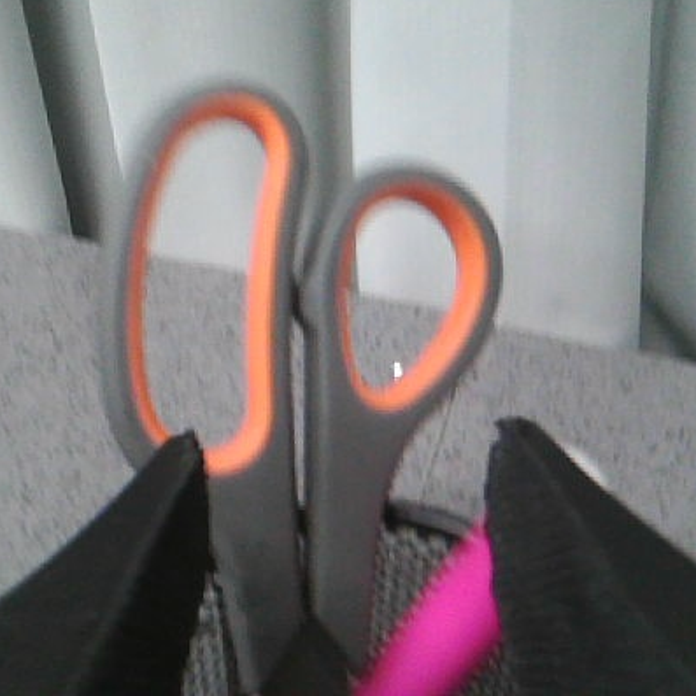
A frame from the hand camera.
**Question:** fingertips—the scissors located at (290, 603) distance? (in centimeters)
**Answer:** The gap is 5 cm.

